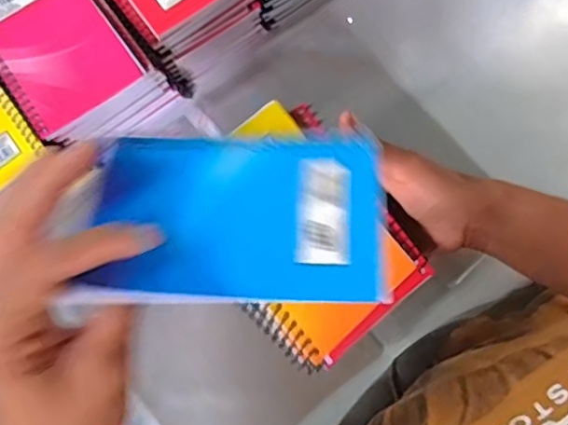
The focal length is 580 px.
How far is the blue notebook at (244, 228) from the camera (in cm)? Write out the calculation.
Edges: (89, 224), (383, 222)
Physical size ≈ 13.1 cm
Size in pixels = √((383 - 89)² + (224 - 222)²) = 294 px
Distance from the camera = focal length · physical size / size in pixels = 580 · 13.1 / 294 = 25.8 cm
